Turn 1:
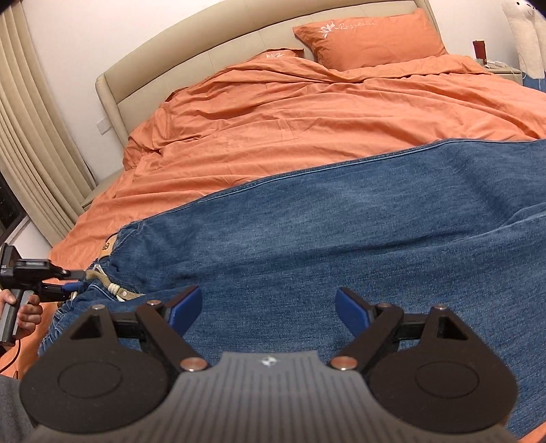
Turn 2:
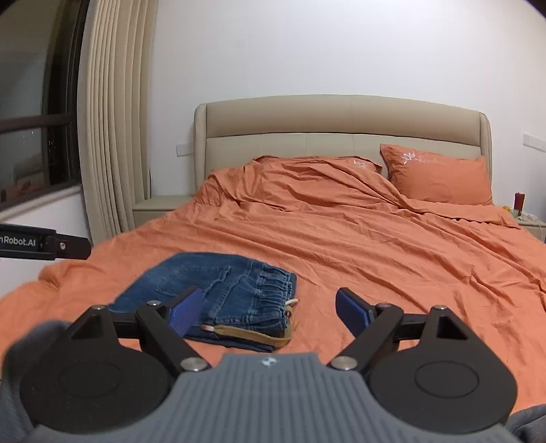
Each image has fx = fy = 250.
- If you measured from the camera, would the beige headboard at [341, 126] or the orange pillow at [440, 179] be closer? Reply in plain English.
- Of the beige headboard at [341, 126] and the orange pillow at [440, 179], nearest the camera position is the orange pillow.
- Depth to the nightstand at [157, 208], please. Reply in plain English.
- The camera is separated from the nightstand at [157, 208] by 1471 mm.
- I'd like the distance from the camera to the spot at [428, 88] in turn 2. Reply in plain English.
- The range from the camera to the spot at [428, 88] in turn 2 is 1164 mm.
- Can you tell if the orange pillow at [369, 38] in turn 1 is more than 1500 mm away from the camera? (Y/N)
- N.
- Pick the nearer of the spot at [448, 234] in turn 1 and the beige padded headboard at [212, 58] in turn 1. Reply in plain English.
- Between the beige padded headboard at [212, 58] in turn 1 and the spot at [448, 234] in turn 1, the nearer to the camera turns out to be the spot at [448, 234] in turn 1.
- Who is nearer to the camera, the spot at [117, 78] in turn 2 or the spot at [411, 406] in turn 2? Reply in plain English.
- Depth-wise, of the spot at [117, 78] in turn 2 and the spot at [411, 406] in turn 2, the nearer is the spot at [411, 406] in turn 2.
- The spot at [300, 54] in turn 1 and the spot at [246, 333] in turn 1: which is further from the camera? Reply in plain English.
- Between the spot at [246, 333] in turn 1 and the spot at [300, 54] in turn 1, the one that lies farther from the camera is the spot at [300, 54] in turn 1.
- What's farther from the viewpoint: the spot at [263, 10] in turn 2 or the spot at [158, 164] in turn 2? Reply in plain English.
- As for the spot at [263, 10] in turn 2 and the spot at [158, 164] in turn 2, the farther away is the spot at [158, 164] in turn 2.
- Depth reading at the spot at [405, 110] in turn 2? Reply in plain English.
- From where the picture was taken, the spot at [405, 110] in turn 2 is about 1195 mm away.
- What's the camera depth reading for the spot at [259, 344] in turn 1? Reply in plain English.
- The spot at [259, 344] in turn 1 appears at a camera distance of 202 mm.
